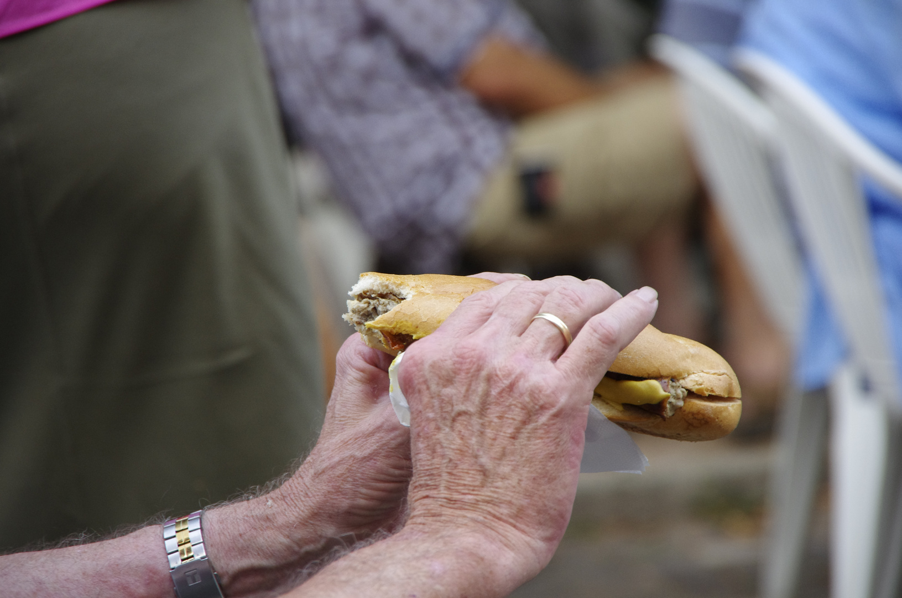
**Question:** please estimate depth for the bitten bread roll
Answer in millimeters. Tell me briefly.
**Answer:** About 598 mm from the camera.

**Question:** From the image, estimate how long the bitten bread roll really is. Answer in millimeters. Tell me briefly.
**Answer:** around 195 mm

